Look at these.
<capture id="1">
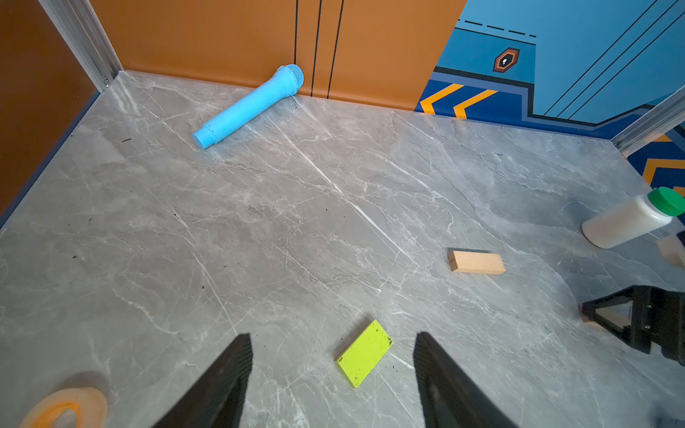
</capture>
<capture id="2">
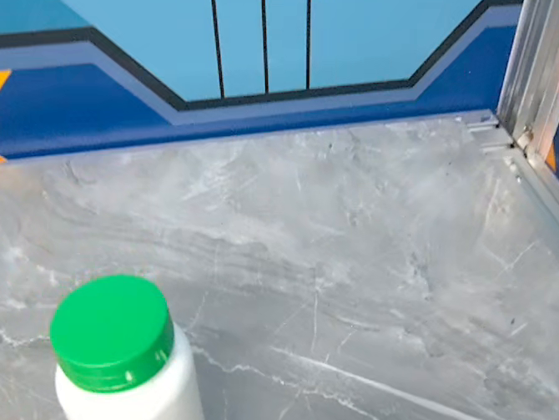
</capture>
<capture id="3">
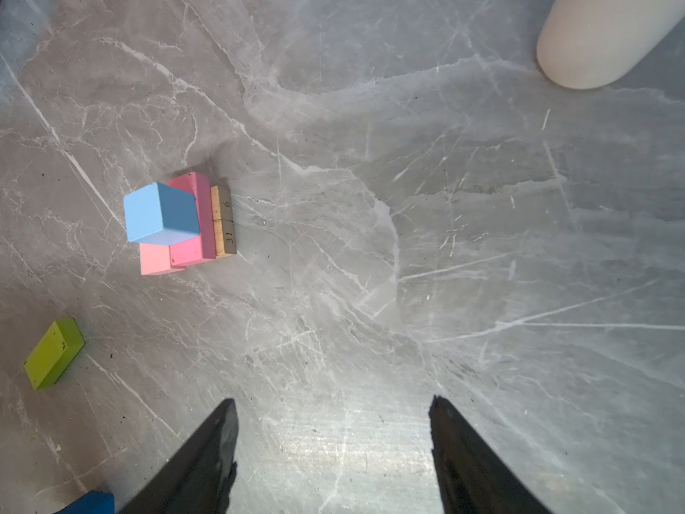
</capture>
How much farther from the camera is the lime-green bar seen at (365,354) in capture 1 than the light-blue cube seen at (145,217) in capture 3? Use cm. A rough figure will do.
8 cm
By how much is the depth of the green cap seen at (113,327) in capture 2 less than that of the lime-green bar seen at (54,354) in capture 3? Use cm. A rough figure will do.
8 cm
